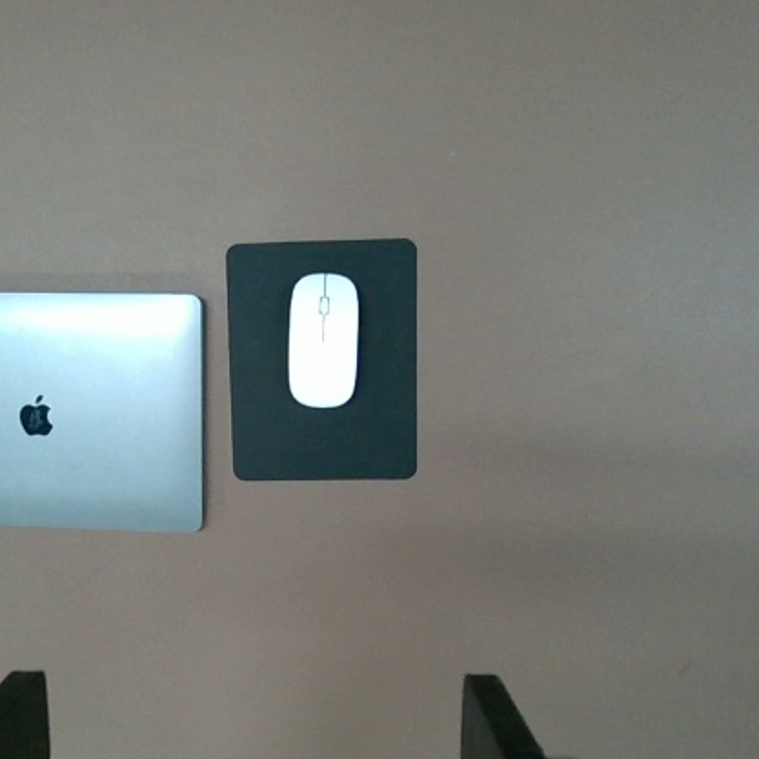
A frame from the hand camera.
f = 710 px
A gripper closing on the white mouse at (323, 304) needs an opening of about 5.7cm.
Measured along its longest side, the white mouse at (323, 304) is about 11.3cm.
The white mouse at (323, 304) is at a depth of 59.8cm.
